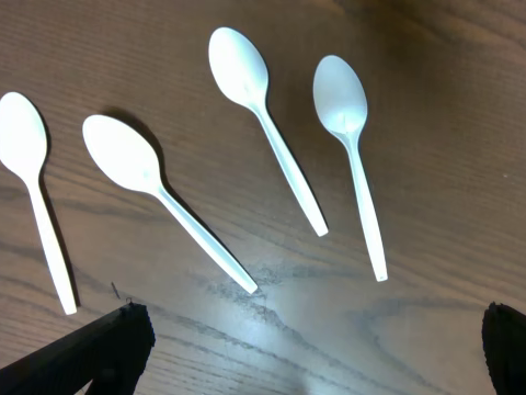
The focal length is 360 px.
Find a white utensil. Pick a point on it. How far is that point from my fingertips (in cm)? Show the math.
Where the fingertips would meet: pixel (309, 324), depth ≈ 9.5 cm
White utensil: pixel (240, 75), depth ≈ 25.6 cm
Ahead = object depth − fingertip depth = 25.6 − 9.5 = 16.1 cm
Right of the fingertips ≈ -5.1 cm
Down from the fingertips ≈ -12.3 cm
Distance = √(ahead² + right² + down²) = √(16.1² + (-5.1)² + (-12.3)²) = 20.9 cm
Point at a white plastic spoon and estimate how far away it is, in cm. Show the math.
Pixel: (121, 151)
Edges: (87, 118), (256, 287)
Apparent span = √((256 − 87)² + (287 − 118)²) = 239 px
Actual span ≈ 17.5 cm
Distance = focal length × actual span / apparent span = 360 × 17.5 / 239 = 26.4 cm
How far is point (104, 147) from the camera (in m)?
0.255
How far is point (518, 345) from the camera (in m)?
0.079
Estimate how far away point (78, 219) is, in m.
0.264
